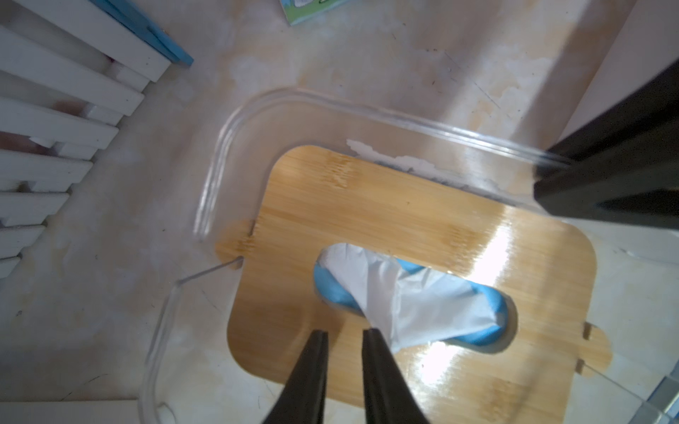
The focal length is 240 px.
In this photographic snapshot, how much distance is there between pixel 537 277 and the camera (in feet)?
0.352

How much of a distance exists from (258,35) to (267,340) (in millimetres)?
191

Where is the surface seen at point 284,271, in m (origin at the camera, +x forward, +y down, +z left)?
(0.109, 0.026, 0.027)

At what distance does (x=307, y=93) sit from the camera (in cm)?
17.8

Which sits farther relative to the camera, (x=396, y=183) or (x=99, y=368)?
(x=99, y=368)

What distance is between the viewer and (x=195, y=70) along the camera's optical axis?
0.584ft

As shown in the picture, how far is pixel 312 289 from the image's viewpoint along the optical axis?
0.359 ft

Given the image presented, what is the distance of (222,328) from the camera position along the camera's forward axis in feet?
0.617

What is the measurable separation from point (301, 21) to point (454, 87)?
0.396ft

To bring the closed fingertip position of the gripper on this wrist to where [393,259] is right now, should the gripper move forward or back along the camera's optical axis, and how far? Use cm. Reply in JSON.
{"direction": "forward", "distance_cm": 1.8}

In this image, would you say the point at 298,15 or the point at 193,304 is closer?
the point at 298,15

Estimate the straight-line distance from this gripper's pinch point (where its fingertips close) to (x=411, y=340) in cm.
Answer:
3.2

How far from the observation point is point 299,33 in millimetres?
176

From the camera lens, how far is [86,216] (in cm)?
18.5

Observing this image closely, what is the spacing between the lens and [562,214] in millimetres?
88

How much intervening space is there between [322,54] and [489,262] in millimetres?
168

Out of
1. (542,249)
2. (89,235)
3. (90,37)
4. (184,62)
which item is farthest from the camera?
(89,235)

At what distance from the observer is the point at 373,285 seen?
0.110 meters

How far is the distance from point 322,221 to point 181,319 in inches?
6.31

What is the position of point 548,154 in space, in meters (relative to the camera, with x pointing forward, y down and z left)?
(0.083, -0.018, -0.071)

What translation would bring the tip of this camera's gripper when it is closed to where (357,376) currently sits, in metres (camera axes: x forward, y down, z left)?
(0.013, 0.020, -0.006)

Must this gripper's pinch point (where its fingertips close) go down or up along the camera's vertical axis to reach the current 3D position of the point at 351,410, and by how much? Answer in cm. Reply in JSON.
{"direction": "down", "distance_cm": 9.7}

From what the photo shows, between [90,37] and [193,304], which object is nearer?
[90,37]

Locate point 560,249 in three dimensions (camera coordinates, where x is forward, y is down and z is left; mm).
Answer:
(107, 17, -98)

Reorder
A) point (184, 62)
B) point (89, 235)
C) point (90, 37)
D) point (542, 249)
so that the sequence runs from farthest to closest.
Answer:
1. point (89, 235)
2. point (184, 62)
3. point (90, 37)
4. point (542, 249)

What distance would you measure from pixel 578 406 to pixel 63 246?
0.423 metres

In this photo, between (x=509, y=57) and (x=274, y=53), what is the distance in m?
0.173
